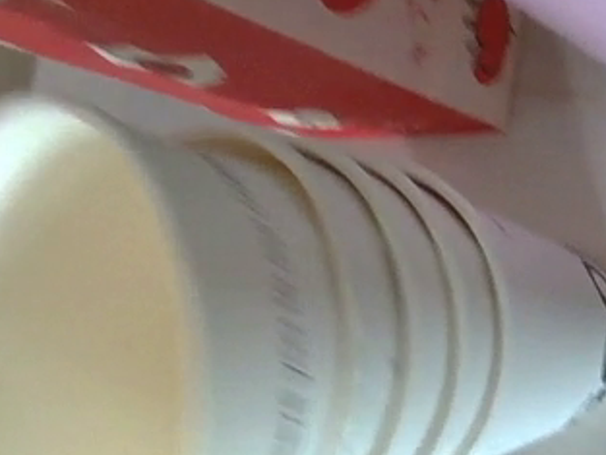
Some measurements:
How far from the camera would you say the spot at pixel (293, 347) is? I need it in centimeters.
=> 11.5 cm.
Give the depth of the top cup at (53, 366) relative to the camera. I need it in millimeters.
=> 140 mm.
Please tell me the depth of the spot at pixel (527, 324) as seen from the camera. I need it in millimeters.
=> 171 mm.
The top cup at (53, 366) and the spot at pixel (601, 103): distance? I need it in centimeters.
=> 20.8 cm.
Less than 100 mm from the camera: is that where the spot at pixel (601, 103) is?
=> No.
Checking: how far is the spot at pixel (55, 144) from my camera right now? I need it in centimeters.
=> 13.5 cm.
